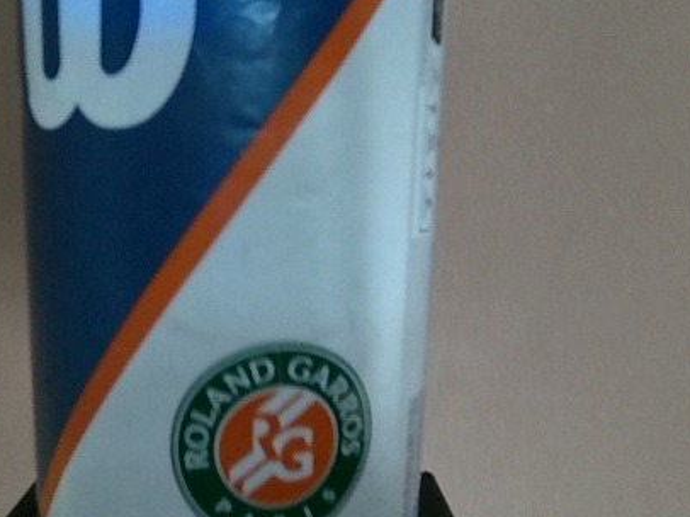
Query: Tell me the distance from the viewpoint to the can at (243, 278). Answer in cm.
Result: Roughly 9.0 cm.
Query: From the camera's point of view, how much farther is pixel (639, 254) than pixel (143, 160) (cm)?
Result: Just about 14.4 cm.
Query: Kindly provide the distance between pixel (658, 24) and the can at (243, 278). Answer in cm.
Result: Just about 18.6 cm.
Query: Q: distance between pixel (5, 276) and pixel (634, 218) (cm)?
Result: 20.8 cm or so.
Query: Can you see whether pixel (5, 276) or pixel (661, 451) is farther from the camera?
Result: Pixel (661, 451) is further away.
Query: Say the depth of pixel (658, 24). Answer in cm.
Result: 21.7 cm, roughly.
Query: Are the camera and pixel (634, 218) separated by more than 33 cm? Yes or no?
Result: No.
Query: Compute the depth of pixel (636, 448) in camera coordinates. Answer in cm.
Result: 24.2 cm, roughly.
